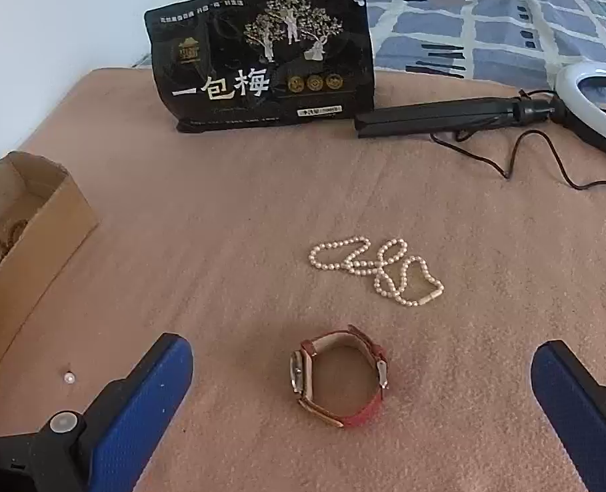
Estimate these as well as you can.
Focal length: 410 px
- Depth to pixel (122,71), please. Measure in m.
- about 0.597 m
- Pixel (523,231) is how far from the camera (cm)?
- about 28.9 cm
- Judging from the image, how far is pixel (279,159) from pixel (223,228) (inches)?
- about 3.8 in
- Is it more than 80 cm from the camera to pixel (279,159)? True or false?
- false
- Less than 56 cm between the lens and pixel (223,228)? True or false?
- true
